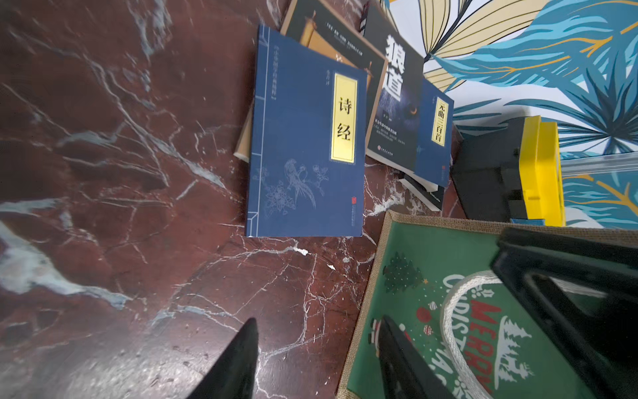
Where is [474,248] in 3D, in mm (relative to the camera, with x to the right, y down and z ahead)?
(195, 59, 279)

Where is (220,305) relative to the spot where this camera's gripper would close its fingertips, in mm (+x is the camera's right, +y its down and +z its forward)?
(-87, 38, 103)

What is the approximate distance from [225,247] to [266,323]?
86 mm

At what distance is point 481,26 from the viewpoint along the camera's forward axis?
1.329 feet

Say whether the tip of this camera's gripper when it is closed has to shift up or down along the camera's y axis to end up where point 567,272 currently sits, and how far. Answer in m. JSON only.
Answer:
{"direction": "up", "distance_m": 0.020}

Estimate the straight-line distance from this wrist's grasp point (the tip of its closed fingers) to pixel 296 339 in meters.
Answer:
0.184

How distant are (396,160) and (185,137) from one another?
28.5 cm

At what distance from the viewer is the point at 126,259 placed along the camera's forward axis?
15.8cm

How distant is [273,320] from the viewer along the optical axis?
23.2 cm

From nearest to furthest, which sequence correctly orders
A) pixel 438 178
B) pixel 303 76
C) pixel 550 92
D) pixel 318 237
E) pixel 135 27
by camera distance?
pixel 135 27
pixel 303 76
pixel 318 237
pixel 438 178
pixel 550 92

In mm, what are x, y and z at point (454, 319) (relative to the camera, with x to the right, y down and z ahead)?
(156, 130, 256)

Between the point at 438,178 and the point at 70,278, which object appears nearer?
the point at 70,278

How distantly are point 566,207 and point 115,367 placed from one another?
1003 mm

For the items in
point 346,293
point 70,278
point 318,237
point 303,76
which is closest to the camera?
point 70,278

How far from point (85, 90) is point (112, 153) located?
40 mm

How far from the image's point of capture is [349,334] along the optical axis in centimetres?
30.6

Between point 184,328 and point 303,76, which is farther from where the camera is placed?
point 303,76

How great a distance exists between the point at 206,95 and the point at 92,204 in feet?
0.371

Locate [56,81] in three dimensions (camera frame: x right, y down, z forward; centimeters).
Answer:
(-16.4, -6.9, 13.9)

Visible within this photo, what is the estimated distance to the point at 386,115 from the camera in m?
0.346

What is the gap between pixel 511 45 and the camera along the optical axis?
42.3cm

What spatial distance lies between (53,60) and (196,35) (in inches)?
3.74

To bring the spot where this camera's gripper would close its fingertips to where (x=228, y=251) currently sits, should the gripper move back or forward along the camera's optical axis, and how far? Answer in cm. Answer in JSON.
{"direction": "forward", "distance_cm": 10.9}

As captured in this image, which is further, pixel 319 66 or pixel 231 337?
pixel 319 66

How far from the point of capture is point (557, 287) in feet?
0.360

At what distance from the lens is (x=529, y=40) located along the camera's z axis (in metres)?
0.408

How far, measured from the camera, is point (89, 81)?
14.9 centimetres
